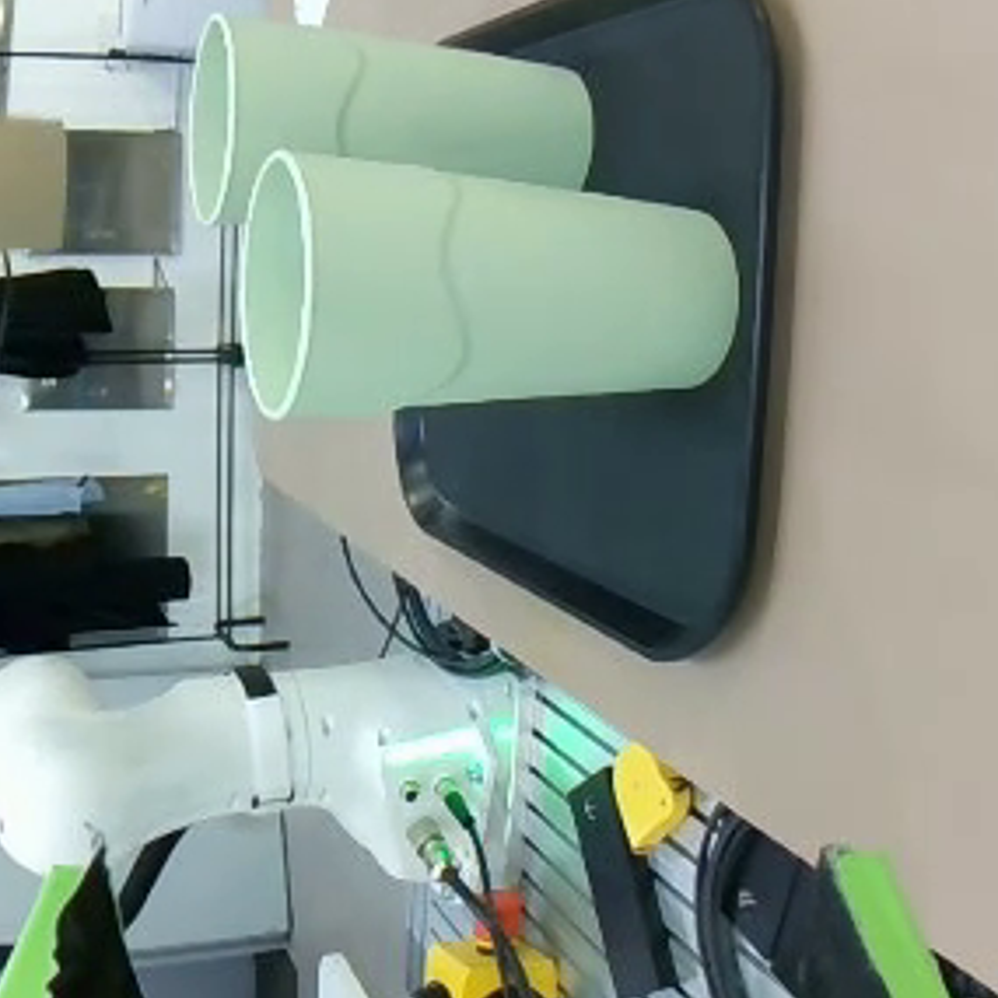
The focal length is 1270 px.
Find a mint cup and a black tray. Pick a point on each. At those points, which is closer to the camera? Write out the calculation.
Mint cup: pixel (274, 82), depth ≈ 45.1 cm
Black tray: pixel (618, 502), depth ≈ 51.4 cm
Depths: 45.1 < 51.4
Closer to the camera: mint cup
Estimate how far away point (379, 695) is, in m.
0.96
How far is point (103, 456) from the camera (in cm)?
404.7
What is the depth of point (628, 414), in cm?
50.3
